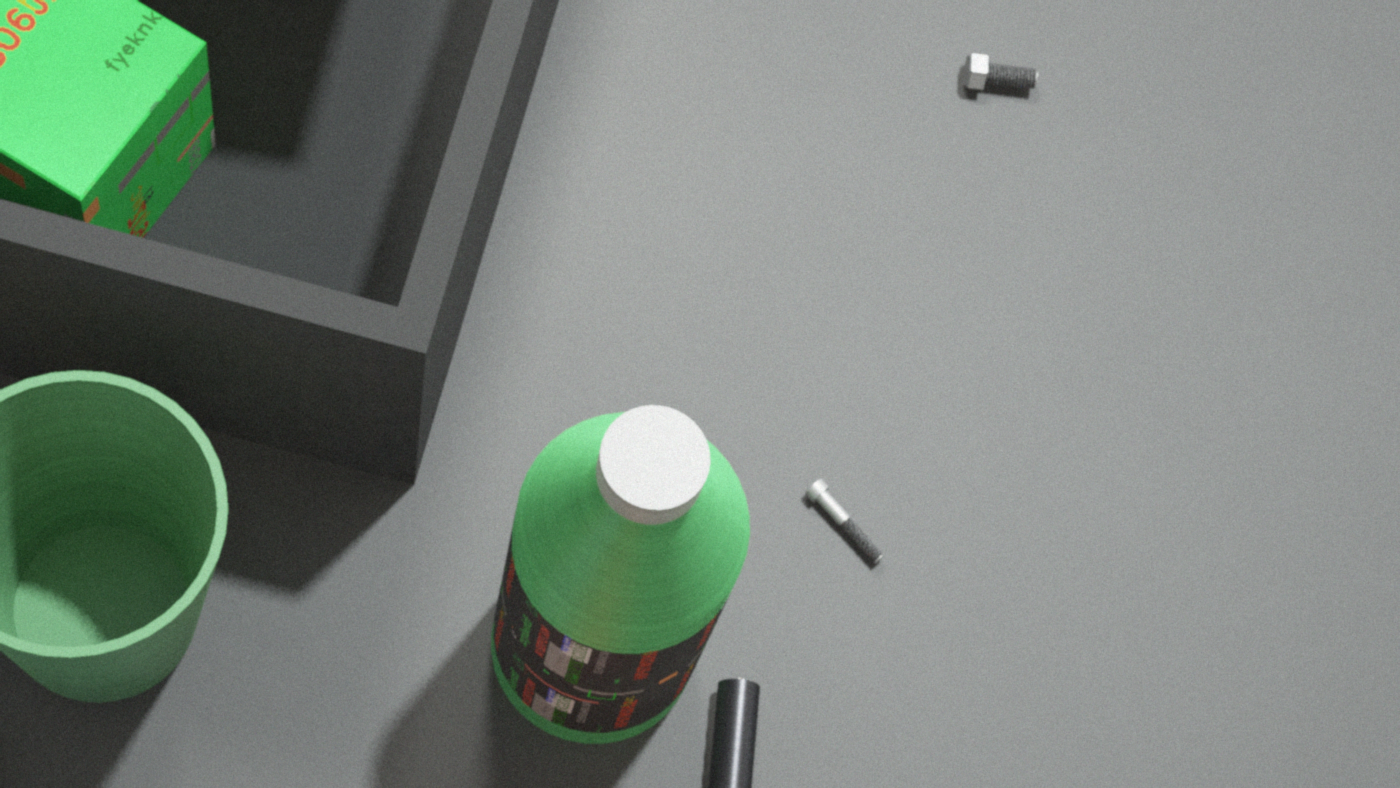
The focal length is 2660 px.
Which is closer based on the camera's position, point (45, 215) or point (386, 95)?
point (45, 215)

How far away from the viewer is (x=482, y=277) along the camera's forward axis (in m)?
0.936

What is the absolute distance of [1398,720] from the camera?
36.24 inches

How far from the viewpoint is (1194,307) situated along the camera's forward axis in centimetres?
96.8

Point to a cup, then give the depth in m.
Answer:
[103, 532], 0.881 m

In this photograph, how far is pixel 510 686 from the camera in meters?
0.869

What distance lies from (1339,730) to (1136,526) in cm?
9.8

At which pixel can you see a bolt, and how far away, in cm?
(843, 519), 91.4 cm

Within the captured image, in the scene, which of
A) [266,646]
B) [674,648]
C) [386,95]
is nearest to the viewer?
[674,648]

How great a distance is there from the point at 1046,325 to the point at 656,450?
10.84 inches

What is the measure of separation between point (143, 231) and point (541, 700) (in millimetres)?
220

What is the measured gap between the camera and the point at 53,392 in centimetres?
79.9

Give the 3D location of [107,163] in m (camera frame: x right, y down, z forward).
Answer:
(-0.189, -0.074, 0.848)

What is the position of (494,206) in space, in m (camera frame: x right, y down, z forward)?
(-0.072, -0.066, 0.930)

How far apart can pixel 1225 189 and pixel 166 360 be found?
1.301 ft

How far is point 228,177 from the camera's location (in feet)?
3.066

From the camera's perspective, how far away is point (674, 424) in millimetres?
726

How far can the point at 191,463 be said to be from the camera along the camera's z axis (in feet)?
2.656

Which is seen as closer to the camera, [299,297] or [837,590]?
[299,297]
